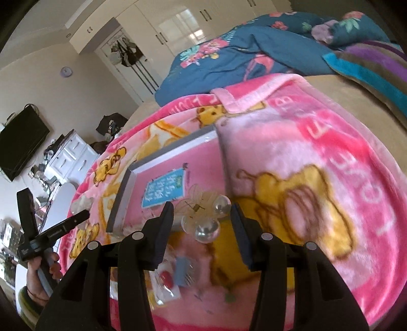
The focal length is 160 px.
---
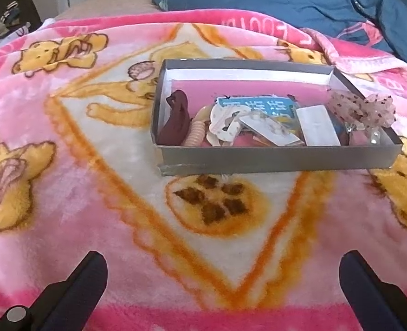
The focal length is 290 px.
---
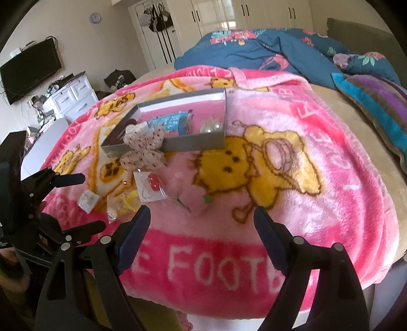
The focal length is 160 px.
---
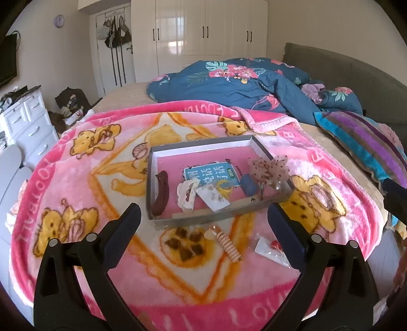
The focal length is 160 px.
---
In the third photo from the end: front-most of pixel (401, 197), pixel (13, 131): pixel (401, 197)
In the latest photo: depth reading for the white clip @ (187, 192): 0.307 meters
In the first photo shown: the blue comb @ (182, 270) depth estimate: 0.177 meters
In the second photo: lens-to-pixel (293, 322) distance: 0.182 meters
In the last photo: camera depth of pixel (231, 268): 0.209 meters
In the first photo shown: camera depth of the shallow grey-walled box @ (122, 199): 0.391 meters
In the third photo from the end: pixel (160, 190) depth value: 0.279 meters
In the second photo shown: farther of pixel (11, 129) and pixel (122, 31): pixel (122, 31)
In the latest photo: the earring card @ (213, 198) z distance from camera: 0.287 meters
